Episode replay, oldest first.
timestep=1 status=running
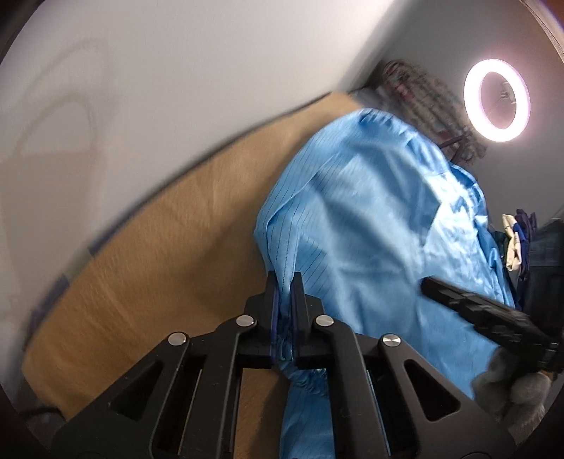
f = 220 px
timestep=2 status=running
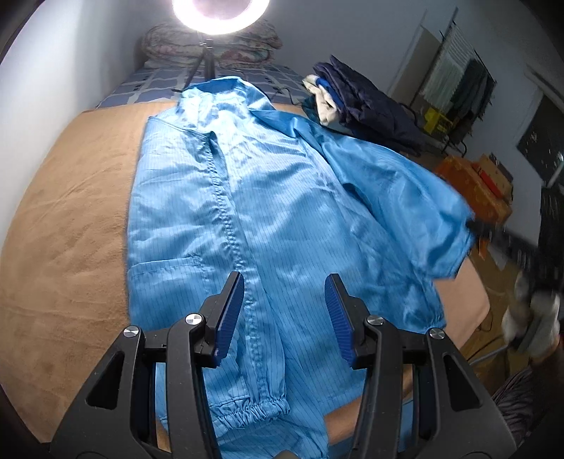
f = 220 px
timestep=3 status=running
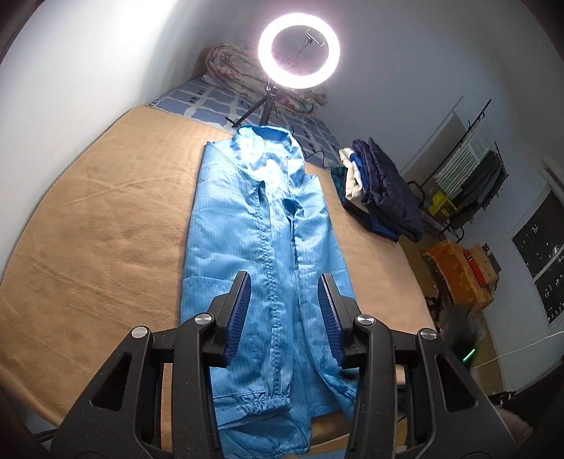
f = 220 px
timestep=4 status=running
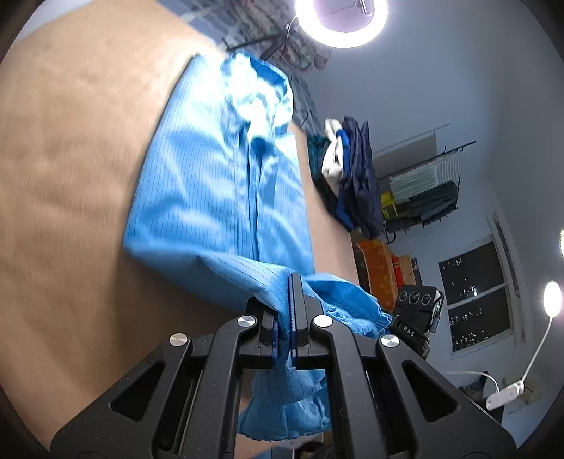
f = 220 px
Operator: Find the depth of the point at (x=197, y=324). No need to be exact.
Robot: It's about 0.20 meters away.
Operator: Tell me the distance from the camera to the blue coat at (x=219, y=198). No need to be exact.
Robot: The blue coat at (x=219, y=198) sits about 0.27 meters away.
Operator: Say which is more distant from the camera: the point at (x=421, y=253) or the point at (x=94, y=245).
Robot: That would be the point at (x=421, y=253).
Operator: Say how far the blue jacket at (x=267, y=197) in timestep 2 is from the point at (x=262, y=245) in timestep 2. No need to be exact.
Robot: Best guess: 0.09 meters.
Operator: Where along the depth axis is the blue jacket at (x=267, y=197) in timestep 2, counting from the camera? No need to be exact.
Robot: I'd say 0.33 meters.
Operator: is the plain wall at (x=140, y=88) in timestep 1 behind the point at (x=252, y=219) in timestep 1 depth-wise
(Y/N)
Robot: N
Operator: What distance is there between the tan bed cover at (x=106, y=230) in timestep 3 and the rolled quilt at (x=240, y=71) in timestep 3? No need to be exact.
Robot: Just about 1.14 meters.
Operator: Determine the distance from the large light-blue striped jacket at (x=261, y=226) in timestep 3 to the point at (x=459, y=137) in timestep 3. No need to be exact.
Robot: approx 3.06 meters
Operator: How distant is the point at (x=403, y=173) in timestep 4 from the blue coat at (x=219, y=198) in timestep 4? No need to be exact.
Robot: Somewhere around 2.39 meters.
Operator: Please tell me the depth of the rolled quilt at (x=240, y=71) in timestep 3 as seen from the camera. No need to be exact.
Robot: Approximately 0.98 meters.
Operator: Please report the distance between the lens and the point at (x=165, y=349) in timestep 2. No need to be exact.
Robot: About 0.06 meters from the camera.
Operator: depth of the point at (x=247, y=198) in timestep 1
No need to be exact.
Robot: Depth: 0.18 meters.
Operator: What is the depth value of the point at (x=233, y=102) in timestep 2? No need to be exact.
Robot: That's 0.51 meters.
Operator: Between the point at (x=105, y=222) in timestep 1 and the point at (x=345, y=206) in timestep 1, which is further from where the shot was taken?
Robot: The farther one is the point at (x=345, y=206) in timestep 1.
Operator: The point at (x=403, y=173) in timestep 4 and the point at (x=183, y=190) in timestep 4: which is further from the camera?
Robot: The point at (x=403, y=173) in timestep 4 is more distant.
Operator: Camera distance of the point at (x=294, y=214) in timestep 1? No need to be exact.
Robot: It's about 0.17 meters away.
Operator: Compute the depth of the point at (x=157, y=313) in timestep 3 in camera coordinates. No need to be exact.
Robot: Maybe 0.23 meters.
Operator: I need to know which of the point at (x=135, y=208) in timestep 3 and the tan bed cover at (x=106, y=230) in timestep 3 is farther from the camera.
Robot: The point at (x=135, y=208) in timestep 3 is more distant.
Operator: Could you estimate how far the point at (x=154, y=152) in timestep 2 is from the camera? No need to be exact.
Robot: About 0.32 meters from the camera.
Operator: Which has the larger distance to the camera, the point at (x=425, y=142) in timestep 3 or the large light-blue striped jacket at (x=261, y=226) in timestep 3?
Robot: The point at (x=425, y=142) in timestep 3 sits farther back.
